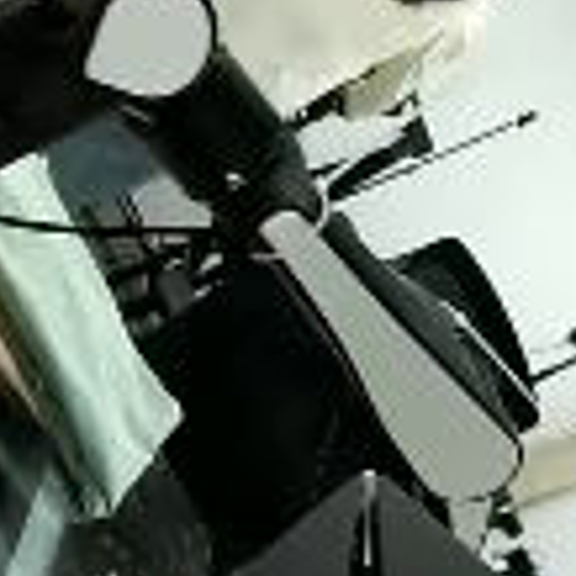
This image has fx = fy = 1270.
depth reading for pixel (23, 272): 978 millimeters
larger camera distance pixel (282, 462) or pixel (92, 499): Pixel (282, 462)
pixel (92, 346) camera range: 1049 millimeters
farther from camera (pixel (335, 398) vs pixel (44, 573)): Pixel (335, 398)
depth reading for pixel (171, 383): 1881 millimeters
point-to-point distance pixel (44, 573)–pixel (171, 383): 972 millimeters
